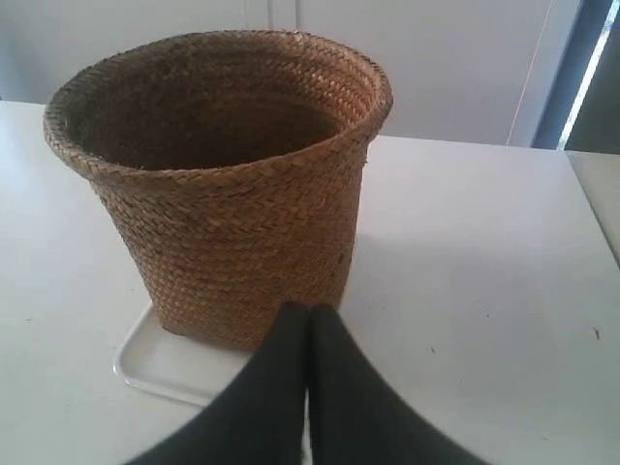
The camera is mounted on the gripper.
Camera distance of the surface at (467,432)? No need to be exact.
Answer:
410mm
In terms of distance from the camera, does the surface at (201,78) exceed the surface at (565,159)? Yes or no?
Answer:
no
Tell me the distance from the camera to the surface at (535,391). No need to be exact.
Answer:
439mm
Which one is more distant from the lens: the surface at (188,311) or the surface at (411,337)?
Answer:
the surface at (411,337)
